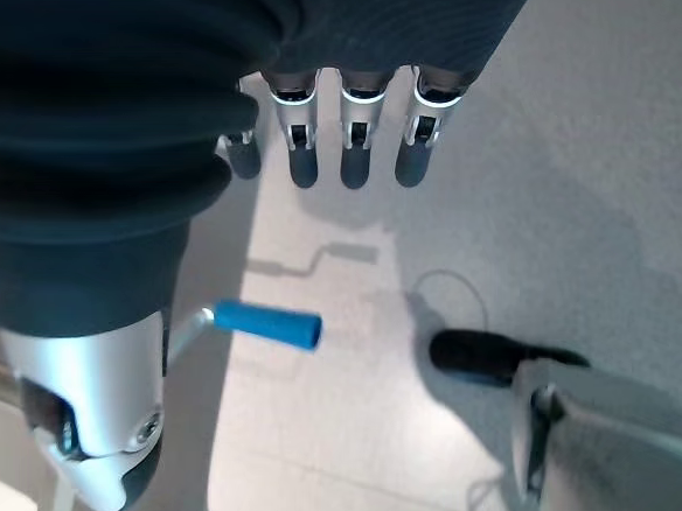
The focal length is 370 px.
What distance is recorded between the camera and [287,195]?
2.141ft

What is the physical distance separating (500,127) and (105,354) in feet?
1.851

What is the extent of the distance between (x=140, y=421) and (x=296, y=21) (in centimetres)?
9.4

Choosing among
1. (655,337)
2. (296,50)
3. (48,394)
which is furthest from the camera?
(655,337)

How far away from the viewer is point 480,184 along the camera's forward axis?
53.3cm

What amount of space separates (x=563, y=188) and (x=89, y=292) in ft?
1.848

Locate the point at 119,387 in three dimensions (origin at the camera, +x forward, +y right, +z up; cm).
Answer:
(7.8, -4.9, -2.9)

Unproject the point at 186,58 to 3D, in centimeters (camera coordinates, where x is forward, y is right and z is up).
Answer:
(5.8, -2.4, 3.1)

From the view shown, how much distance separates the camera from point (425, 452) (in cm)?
57.0

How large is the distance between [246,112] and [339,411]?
0.610 meters

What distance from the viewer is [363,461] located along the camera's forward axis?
591 millimetres

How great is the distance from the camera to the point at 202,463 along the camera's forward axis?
67.9 centimetres

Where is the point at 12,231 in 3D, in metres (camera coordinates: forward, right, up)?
(0.052, -0.050, 0.004)

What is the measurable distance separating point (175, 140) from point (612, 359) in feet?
1.910

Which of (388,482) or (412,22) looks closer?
(412,22)

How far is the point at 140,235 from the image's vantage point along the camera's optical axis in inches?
2.56

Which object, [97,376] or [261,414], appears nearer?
[97,376]

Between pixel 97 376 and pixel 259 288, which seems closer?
pixel 97 376

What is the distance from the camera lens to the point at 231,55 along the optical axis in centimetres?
6.3

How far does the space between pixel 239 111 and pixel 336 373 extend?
592 millimetres

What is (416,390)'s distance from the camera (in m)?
0.576

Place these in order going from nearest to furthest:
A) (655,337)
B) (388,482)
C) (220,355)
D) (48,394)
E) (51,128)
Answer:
(51,128) → (48,394) → (655,337) → (388,482) → (220,355)

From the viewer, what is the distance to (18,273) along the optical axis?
59 millimetres
